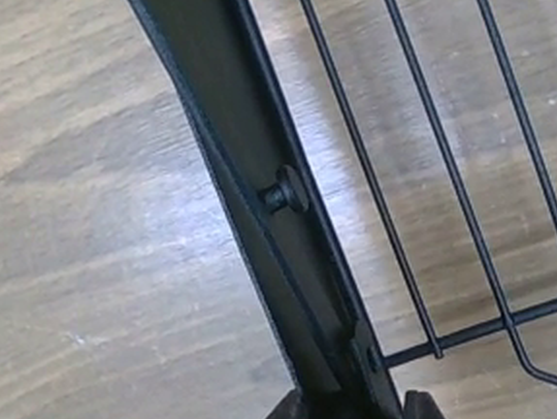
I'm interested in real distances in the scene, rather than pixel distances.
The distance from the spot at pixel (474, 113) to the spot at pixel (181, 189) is 0.08 m.
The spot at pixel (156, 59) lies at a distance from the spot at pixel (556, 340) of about 0.13 m.
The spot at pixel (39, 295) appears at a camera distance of 0.23 m.
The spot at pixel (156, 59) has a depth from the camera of 0.21 m.
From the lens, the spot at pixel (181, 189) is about 0.21 m away.
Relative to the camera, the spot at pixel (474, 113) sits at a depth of 0.19 m.
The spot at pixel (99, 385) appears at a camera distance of 0.23 m.
